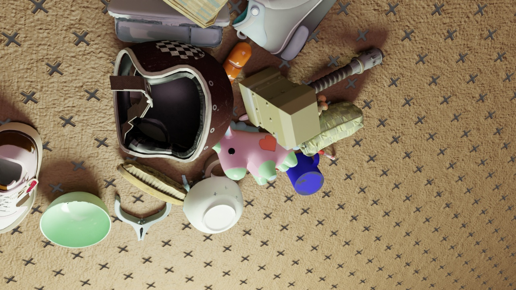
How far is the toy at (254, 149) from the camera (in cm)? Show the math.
Edge pixels: (231, 122), (293, 167)
Real span across the line of sight ≈ 18.3 cm
Apparent span = sqrt((293 - 231)^2 + (167 - 122)^2) = 77 px
Focal length ≈ 370 px
Depth = focal length * real span / apparent span = 370 * 18.3 / 77 = 87.9 cm
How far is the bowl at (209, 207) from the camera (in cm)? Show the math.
Edge pixels: (182, 205), (243, 205)
Real span across the line of sight ≈ 15.0 cm
Apparent span = 243 - 182 = 61 px
Depth = focal length * real span / apparent span = 370 * 15.0 / 61 = 91.0 cm
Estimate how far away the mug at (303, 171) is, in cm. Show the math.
Edge pixels: (301, 152), (301, 195)
Real span across the line of sight ≈ 11.2 cm
Apparent span = 195 - 152 = 43 px
Depth = focal length * real span / apparent span = 370 * 11.2 / 43 = 96.4 cm
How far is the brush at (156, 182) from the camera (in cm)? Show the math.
Edge pixels: (117, 166), (183, 201)
Real span across the line of sight ≈ 18.1 cm
Apparent span = sqrt((183 - 117)^2 + (201 - 166)^2) = 75 px
Depth = focal length * real span / apparent span = 370 * 18.1 / 75 = 89.3 cm
